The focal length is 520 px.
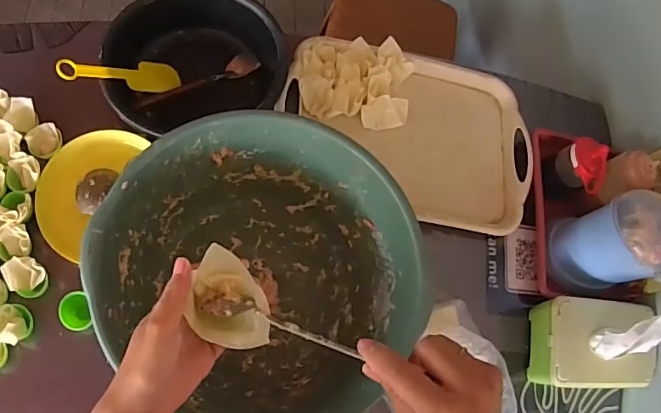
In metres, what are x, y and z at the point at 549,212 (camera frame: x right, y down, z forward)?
(0.341, -0.002, 0.757)

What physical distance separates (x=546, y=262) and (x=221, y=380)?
489mm

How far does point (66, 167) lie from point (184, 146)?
0.194 meters

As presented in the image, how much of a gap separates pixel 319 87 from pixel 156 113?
0.224 m

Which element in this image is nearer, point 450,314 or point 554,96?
point 450,314

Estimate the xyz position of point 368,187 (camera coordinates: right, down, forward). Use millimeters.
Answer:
(43, -22, 589)

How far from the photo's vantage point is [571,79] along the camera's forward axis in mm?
961

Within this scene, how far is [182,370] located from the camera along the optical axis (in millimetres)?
348

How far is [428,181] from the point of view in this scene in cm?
73.6

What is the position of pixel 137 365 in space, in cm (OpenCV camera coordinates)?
(-12.4, 10.4, 31.2)

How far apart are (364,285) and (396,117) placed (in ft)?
0.804

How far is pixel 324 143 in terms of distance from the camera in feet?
1.921

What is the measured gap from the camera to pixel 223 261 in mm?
371

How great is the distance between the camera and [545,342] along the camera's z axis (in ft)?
2.169

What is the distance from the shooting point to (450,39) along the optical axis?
1.189 meters

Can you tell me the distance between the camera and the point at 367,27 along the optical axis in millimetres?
1096

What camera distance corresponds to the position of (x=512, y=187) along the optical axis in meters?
0.752

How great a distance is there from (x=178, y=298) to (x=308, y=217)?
35.1 cm

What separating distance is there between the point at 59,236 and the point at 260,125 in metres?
0.301
